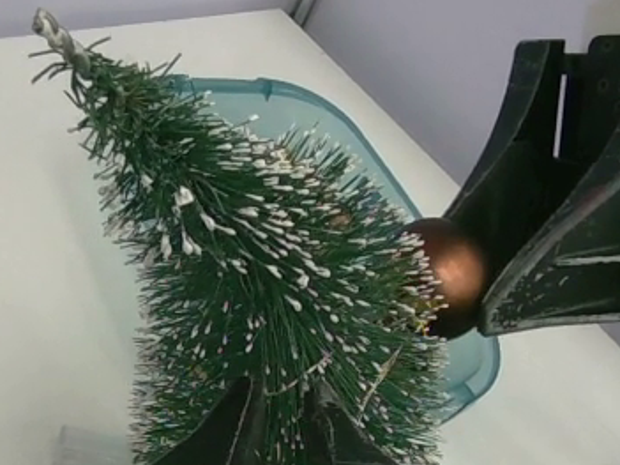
the glossy brown ball ornament side relative to gripper (left/right): right
gap fingertips the tree: 28 mm
the glossy brown ball ornament offset from the jaw tips along pointing direction: 87 mm
